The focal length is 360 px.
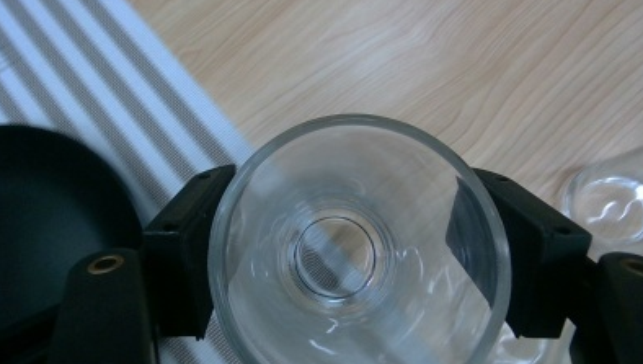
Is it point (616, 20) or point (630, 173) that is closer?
point (630, 173)

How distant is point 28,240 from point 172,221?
0.686 feet

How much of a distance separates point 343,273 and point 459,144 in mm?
108

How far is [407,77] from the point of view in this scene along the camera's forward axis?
9.18 inches

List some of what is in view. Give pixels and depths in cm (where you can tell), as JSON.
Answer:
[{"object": "clear drinking glass", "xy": [359, 248]}, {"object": "grey-and-white striped placemat", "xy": [108, 88], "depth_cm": 24.3}]

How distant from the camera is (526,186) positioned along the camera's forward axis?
21.5cm

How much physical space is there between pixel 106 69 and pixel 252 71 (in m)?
0.105

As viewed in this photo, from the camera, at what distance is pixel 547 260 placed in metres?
0.071

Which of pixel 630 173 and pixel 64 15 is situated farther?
pixel 64 15

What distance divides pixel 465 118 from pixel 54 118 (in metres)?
0.279

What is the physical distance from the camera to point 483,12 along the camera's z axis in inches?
9.43

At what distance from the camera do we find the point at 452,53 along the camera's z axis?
0.235 metres

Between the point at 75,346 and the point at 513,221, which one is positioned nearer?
the point at 75,346

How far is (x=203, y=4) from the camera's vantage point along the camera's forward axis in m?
0.253

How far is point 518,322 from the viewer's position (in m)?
0.078

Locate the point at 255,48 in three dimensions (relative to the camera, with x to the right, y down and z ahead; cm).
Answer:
(-4.6, -9.3, 24.4)

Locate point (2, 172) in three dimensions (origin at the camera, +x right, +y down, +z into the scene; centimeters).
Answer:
(-20.2, -0.6, 21.8)

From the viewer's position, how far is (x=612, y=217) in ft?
0.683
